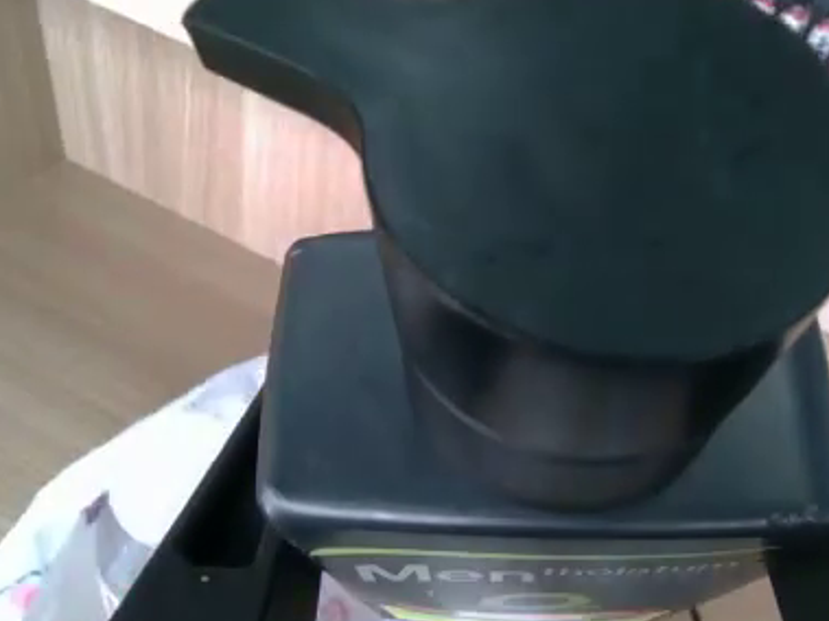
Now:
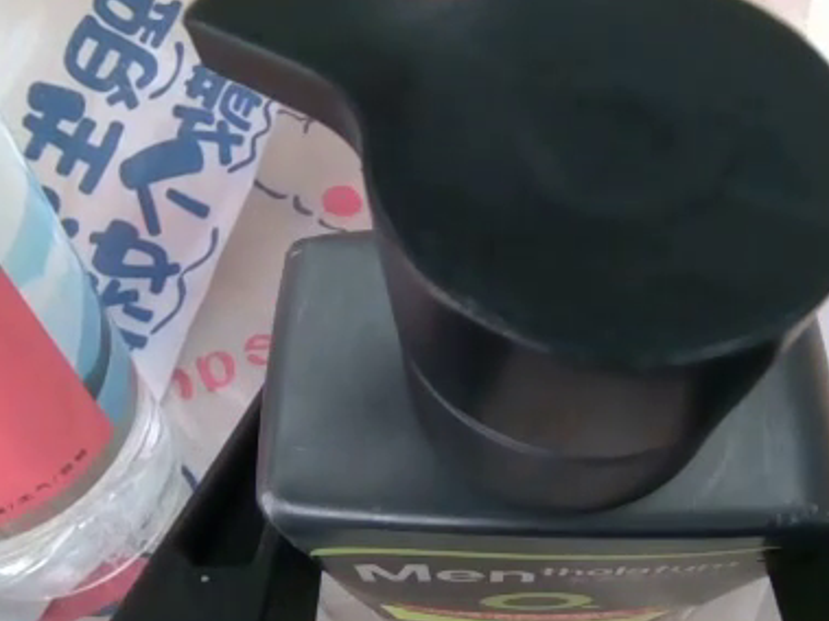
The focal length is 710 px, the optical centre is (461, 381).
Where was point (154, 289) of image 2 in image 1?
hidden
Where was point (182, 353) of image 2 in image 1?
out of view
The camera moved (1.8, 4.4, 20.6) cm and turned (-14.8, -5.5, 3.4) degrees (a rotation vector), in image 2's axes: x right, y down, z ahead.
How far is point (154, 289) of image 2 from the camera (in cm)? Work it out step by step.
Same point in image 1: hidden, so can't triangulate
Depth by eye ~ 19.3 cm
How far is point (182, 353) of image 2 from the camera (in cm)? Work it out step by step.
Same point in image 1: out of view, so can't triangulate
Depth by eye ~ 19.3 cm
